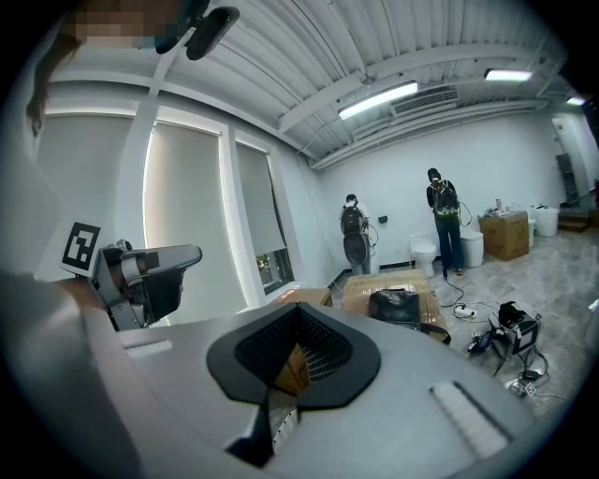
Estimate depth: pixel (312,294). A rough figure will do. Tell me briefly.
In camera coordinates, pixel (312,294) has a depth of 116 centimetres.
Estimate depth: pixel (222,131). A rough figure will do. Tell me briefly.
In camera coordinates, pixel (222,131) has a depth of 133 centimetres.
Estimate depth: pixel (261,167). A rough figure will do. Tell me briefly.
In camera coordinates, pixel (261,167) has a depth of 188 centimetres.
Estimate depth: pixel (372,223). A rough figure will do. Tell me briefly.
In camera coordinates, pixel (372,223) has a depth of 257 centimetres.
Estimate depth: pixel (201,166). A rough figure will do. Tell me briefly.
In camera coordinates, pixel (201,166) has a depth of 119 centimetres.
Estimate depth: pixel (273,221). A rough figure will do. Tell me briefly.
In camera coordinates, pixel (273,221) has a depth of 191 centimetres.
